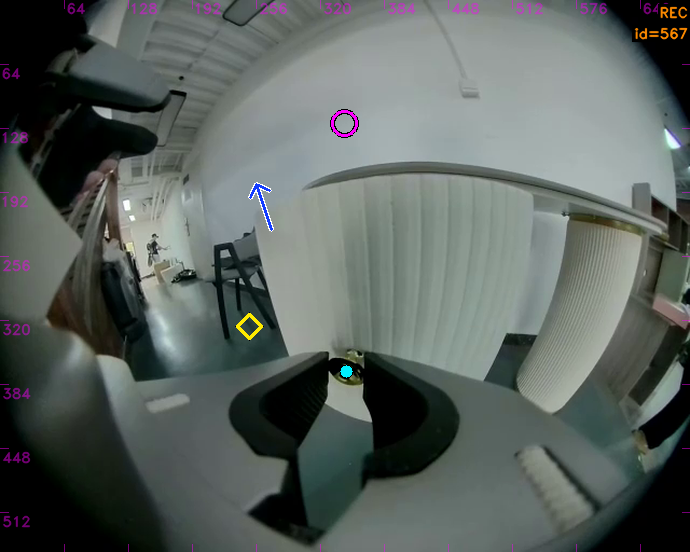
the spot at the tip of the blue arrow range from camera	112.4 cm
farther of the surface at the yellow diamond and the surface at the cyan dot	The surface at the yellow diamond
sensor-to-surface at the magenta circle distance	71.0 cm
